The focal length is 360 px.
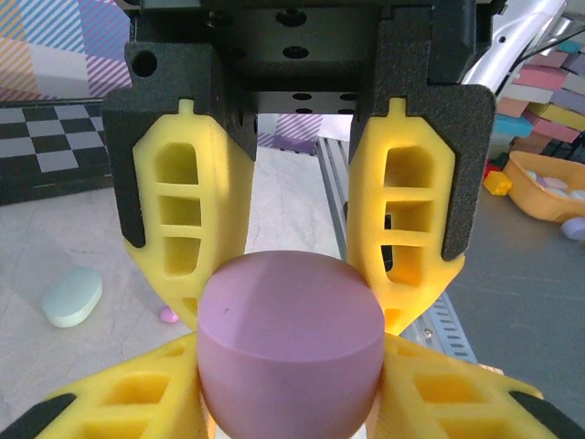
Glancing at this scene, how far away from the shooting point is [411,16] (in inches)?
2.78

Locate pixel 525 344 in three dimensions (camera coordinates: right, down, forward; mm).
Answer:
(304, 158, 454)

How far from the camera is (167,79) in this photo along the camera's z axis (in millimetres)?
79

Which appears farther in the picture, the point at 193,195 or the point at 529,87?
the point at 529,87

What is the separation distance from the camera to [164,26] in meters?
0.082

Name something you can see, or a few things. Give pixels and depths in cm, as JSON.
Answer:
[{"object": "purple pebble-shaped charging case", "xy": [291, 347], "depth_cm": 6.2}, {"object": "mint case", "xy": [71, 296], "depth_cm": 33.4}]

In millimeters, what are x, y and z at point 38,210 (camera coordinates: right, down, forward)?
(-302, -12, 432)

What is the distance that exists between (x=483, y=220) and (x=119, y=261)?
0.599 metres

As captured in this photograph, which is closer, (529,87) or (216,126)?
(216,126)

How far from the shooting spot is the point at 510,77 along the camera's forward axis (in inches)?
13.24

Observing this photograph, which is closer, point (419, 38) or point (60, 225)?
point (419, 38)

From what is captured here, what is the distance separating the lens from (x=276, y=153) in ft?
2.157

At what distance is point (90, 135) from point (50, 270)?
21.0 cm

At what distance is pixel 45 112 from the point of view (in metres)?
0.515

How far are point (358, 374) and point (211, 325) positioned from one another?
0.029 m

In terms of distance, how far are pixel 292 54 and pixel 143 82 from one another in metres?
0.039

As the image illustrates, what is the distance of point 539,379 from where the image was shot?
0.420m

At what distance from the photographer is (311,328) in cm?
6.7
